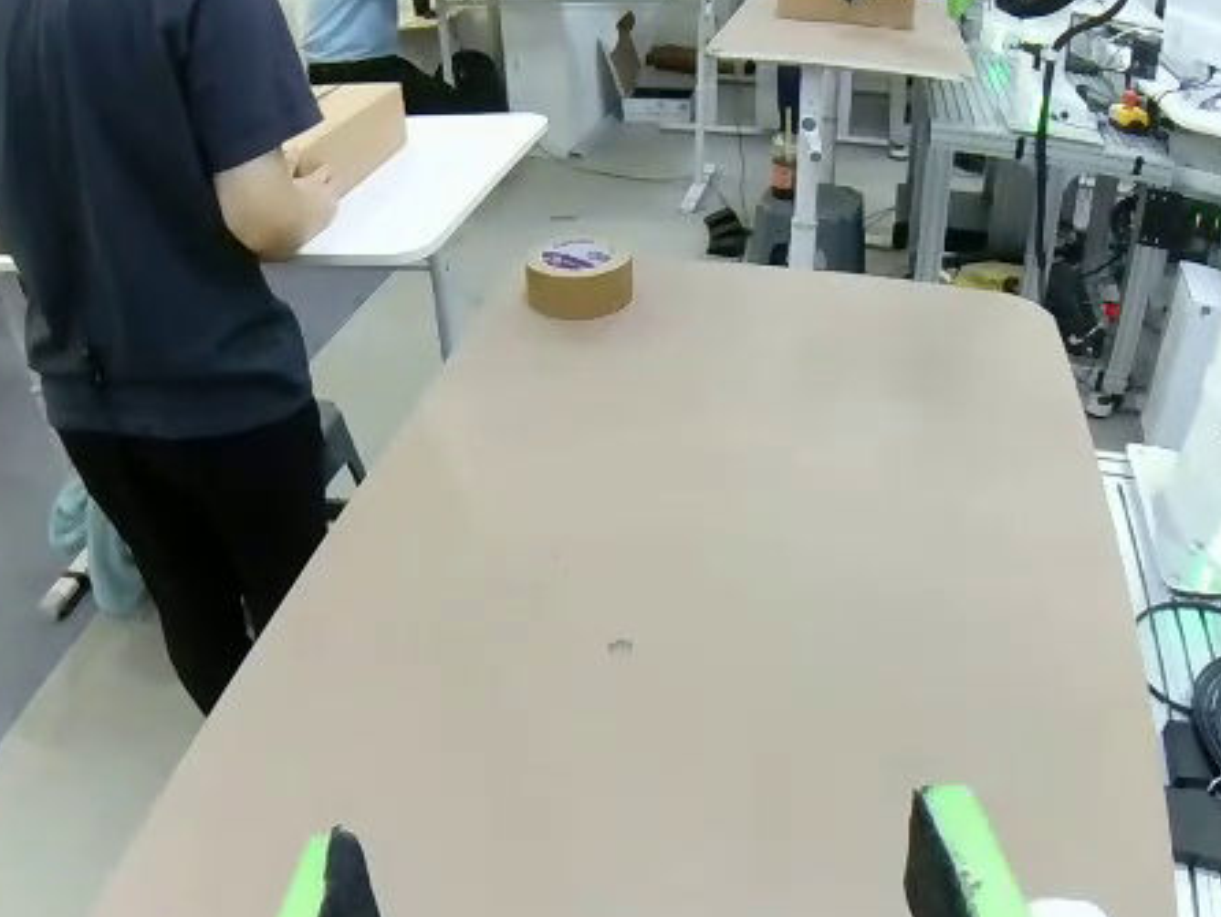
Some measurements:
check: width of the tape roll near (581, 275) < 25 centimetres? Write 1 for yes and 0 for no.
1
